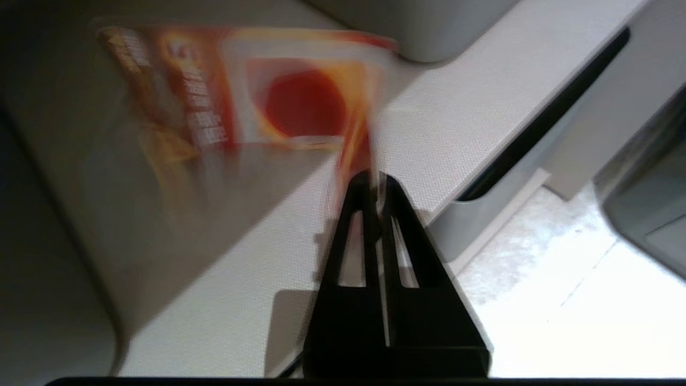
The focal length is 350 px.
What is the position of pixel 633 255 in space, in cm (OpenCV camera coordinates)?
(48.6, 9.9, 57.6)

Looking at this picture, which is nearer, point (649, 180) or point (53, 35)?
point (53, 35)

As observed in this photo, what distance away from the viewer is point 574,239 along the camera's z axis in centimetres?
60.4

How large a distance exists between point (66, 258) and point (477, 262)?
574 mm

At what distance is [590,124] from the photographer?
435 mm

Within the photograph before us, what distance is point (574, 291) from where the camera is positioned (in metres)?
0.569

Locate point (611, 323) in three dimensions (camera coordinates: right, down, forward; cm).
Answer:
(42.4, 19.9, 54.2)

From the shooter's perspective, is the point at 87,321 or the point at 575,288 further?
the point at 575,288

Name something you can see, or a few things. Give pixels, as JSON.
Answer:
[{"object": "pale shelf", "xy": [257, 268]}, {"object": "wrapper", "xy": [278, 96]}]

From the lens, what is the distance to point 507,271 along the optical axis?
599 millimetres

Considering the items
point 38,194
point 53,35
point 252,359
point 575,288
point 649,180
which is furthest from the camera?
point 575,288

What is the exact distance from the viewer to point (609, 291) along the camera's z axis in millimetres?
561

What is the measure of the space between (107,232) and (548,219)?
660mm

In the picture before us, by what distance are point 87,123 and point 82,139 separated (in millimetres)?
13

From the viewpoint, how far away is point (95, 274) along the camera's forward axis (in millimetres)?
215

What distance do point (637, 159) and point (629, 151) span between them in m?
0.012

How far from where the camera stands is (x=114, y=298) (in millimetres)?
207

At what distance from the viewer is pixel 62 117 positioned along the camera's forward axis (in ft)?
0.903
